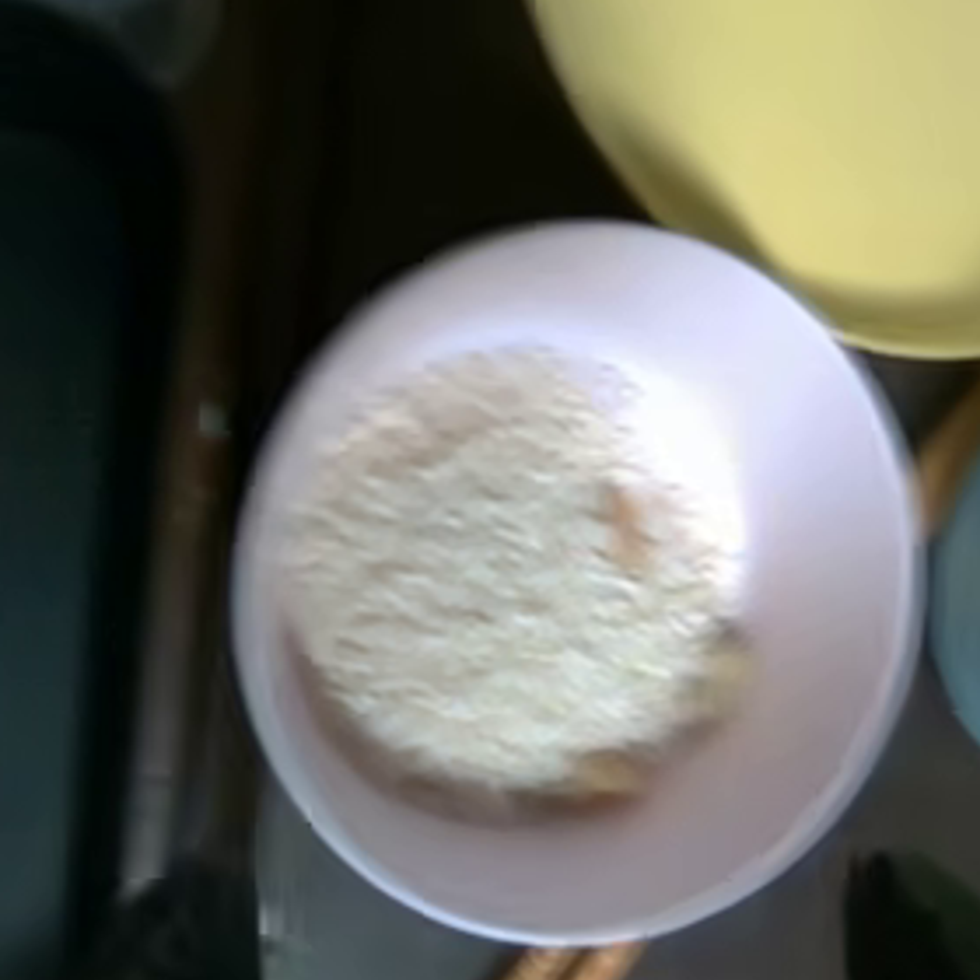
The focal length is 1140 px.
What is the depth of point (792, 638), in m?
0.225
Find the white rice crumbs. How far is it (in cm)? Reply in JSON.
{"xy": [505, 565], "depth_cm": 21.7}
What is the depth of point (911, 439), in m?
0.264
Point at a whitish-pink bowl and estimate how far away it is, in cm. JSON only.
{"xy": [778, 743], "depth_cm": 21.6}
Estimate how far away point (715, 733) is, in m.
0.228
